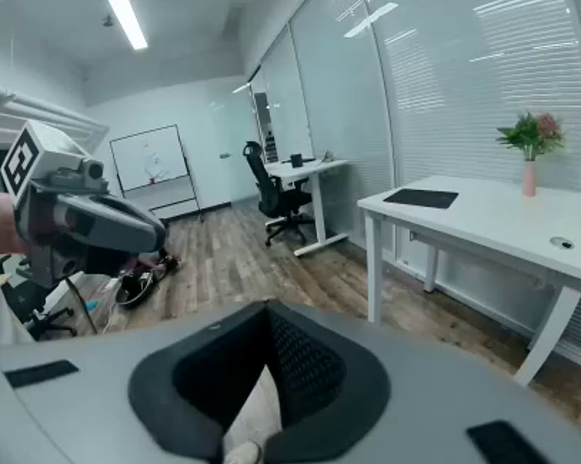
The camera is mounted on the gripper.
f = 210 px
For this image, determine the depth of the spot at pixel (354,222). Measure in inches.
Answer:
82.9 in
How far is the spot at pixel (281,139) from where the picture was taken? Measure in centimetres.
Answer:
324.2 cm
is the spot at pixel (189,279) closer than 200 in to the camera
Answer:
yes
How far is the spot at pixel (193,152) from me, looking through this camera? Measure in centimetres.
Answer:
392.7 cm
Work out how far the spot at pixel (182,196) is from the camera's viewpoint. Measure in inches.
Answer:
157.8 in
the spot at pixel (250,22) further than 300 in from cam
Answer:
no
